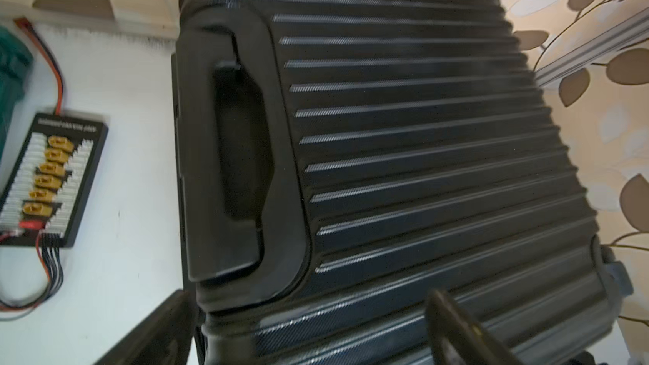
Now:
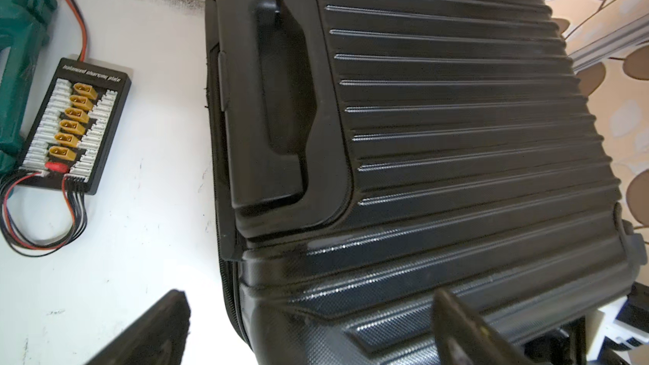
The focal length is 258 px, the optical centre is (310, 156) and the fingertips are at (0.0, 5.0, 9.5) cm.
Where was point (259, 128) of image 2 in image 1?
[215, 195]
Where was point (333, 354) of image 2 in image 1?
out of view
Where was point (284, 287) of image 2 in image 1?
out of view
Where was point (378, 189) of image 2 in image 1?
[339, 252]
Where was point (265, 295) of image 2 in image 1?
out of view
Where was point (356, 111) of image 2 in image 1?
[315, 170]
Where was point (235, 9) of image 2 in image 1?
[192, 73]
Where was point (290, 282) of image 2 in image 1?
[248, 362]
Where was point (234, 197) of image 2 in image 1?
[190, 270]
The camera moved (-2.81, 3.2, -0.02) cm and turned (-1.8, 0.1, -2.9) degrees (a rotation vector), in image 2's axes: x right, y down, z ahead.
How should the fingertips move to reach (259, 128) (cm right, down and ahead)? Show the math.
Same point in image 1: (215, 195)
Lens distortion: small
With the camera's turn undone = (215, 195) rotated by (1.8, -0.1, 2.9) degrees = (213, 182)
Shift in y = 182 - 128 = 54 px
Pixels from centre = 182 - 156 = 26 px
Depth = (focal length × move down - pixels from centre × move ahead) / shift = (258 × 3.2 - 26 × (-0.02)) / 54 = (825.6 - (-0.52)) / 54 = 826.12 / 54 = 15.3 cm
Right of the camera ≈ -3.0 cm
Down from the camera ≈ -1.5 cm
From the fingertips = (right, down, depth) - fingertips = (-3.0, -1.5, 15.3) - (0.0, 5.0, 9.5) = (-3.0, -6.5, 5.8) cm
Between the fingers? no
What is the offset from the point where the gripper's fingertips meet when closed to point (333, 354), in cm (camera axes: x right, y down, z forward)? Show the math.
Same point in image 1: out of view, so can't triangulate
Depth by eye ≈ 12.7 cm
Right of the camera ≈ 1.2 cm
Down from the camera ≈ 9.2 cm
From the fingertips = (right, down, depth) - fingertips = (1.2, 9.2, 12.7) - (0.0, 5.0, 9.5) = (1.2, 4.2, 3.2) cm
Between the fingers? no
